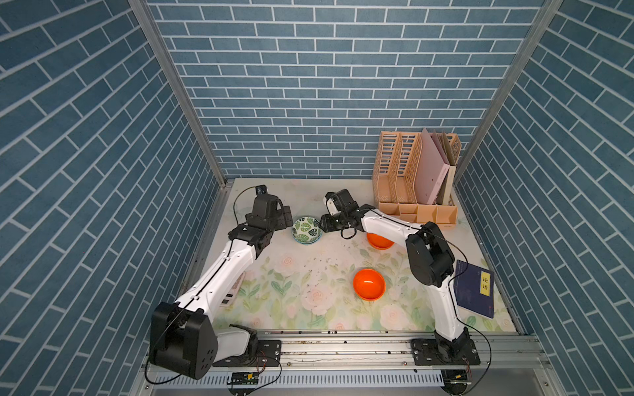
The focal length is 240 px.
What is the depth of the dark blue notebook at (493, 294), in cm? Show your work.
Physical span ≈ 16.8 cm
Edge pixels: (493, 272), (493, 317)
Span in the image = 317 − 272 = 45 px
Depth = focal length × physical span / span in the image = 240 × 16.8 / 45 = 89.6 cm
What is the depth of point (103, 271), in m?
0.603
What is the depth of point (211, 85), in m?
0.902
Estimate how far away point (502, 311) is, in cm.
84.5
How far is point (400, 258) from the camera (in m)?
0.971
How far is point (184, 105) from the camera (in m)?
0.930
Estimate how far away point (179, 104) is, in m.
0.919
